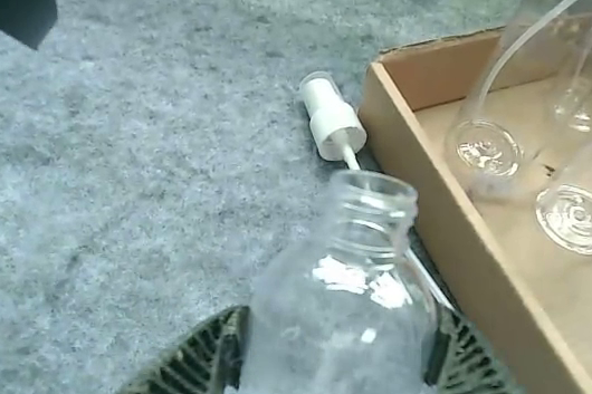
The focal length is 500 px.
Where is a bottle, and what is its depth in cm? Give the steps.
Location: (343, 326)
Opposite edges: (251, 322), (421, 354)
Apparent size = √((421 - 251)² + (354 - 322)²) = 173 px
Real size ≈ 4.0 cm
Distance = focal length · real size / apparent size = 500 · 4.0 / 173 = 11.6 cm
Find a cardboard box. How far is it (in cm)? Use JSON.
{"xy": [564, 315], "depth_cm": 20.8}
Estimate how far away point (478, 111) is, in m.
0.250
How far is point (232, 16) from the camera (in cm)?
27.7
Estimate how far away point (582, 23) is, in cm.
17.0
